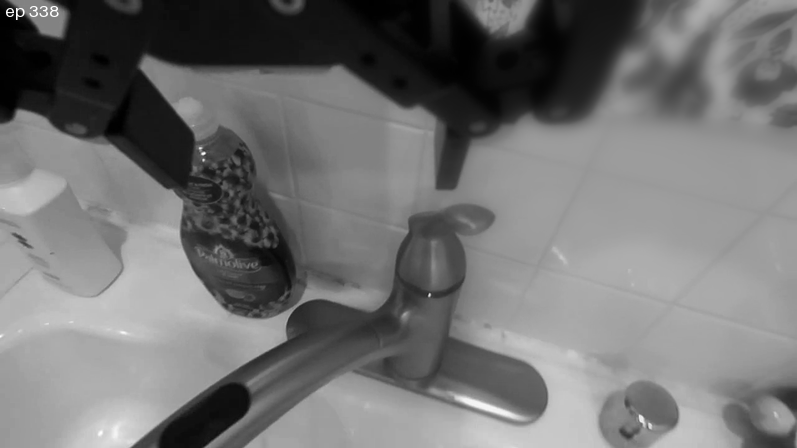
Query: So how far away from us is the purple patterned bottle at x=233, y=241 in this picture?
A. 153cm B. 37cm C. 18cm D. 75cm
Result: B
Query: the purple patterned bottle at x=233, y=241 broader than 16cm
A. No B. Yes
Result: A
